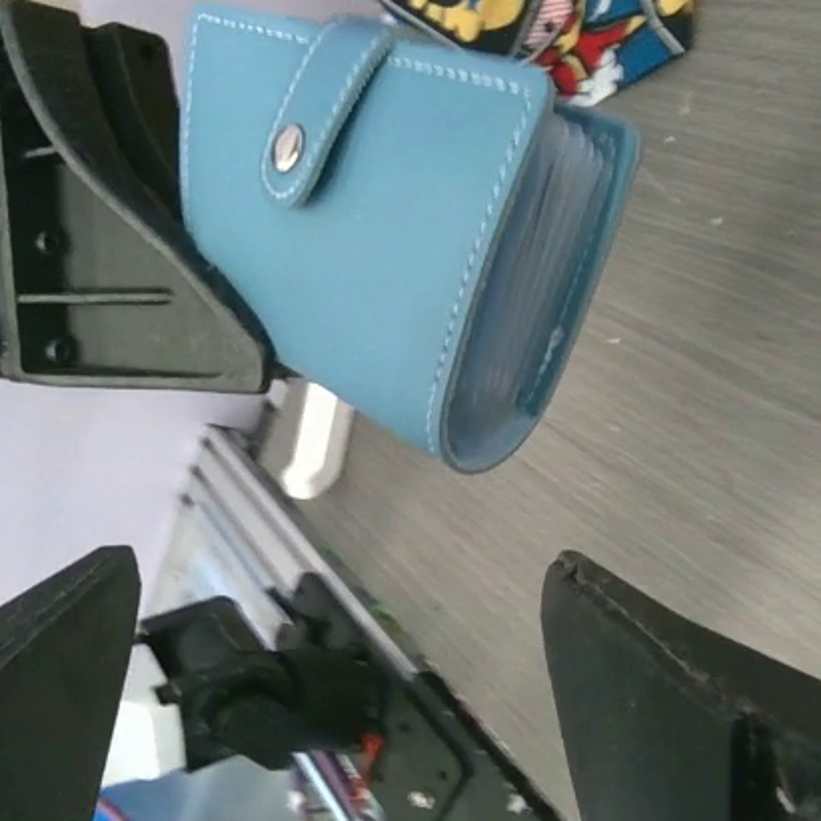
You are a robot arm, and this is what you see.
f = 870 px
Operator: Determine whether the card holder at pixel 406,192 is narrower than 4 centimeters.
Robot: no
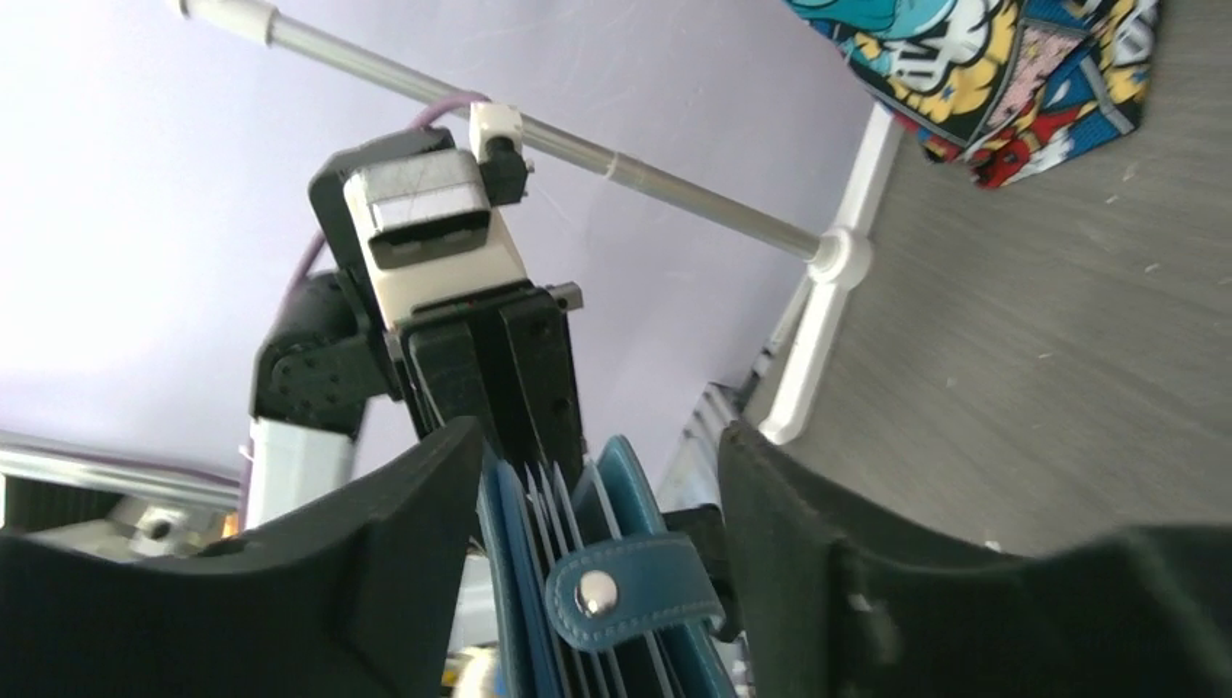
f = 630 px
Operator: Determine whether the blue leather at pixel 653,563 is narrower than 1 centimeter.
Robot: no
